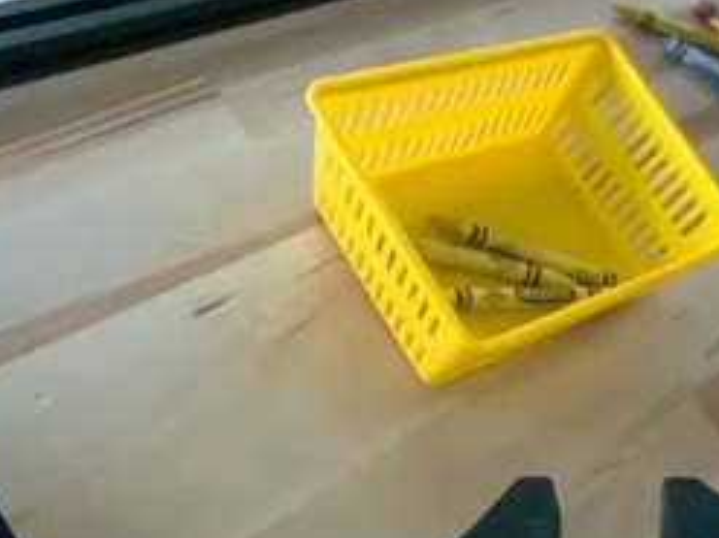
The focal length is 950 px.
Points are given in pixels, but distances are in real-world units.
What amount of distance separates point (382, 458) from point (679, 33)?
1.061 ft

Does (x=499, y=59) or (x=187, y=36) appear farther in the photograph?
(x=187, y=36)

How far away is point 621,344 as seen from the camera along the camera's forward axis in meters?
0.389

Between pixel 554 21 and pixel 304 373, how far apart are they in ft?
0.838

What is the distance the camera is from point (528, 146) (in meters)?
0.428

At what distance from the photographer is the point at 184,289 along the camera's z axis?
34.4 cm

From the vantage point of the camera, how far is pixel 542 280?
385mm

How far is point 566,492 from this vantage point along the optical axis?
0.342m

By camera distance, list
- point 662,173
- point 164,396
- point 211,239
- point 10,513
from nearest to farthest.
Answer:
point 10,513
point 164,396
point 211,239
point 662,173

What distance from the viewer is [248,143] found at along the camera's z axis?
0.388 meters

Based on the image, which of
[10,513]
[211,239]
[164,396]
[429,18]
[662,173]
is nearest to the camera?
[10,513]

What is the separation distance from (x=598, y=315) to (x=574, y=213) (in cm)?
5.0

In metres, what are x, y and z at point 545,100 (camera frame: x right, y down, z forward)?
(0.082, -0.074, 0.414)

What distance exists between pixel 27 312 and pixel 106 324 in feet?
0.077

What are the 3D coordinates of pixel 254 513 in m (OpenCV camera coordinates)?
(-0.033, 0.079, 0.307)

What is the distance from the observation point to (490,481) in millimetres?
336

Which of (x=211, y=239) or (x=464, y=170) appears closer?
(x=211, y=239)

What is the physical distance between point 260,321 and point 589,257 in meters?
0.148

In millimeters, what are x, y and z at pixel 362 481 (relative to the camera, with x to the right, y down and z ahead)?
(2, 73, 322)

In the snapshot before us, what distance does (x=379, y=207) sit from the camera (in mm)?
318

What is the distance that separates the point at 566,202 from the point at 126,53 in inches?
7.43

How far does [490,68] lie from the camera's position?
1.241 feet

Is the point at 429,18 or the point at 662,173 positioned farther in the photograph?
the point at 429,18
